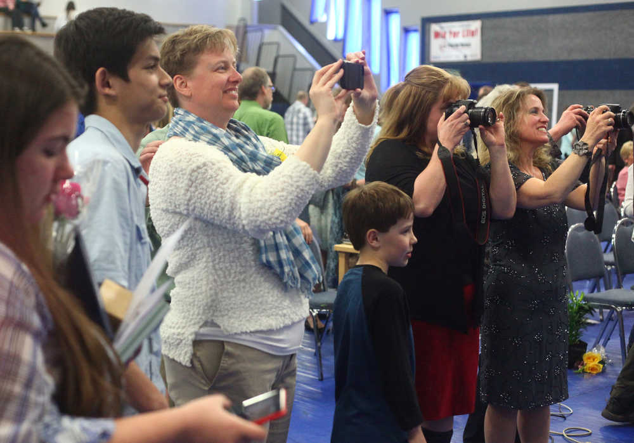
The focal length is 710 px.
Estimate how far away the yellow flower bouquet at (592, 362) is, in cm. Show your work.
Edge pixels: (578, 365), (605, 365)
Actual size ≈ 16.2 cm
Size in pixels = 605 - 578 = 27 px
Depth = focal length · actual size / size in pixels = 710 · 16.2 / 27 = 426.0 cm
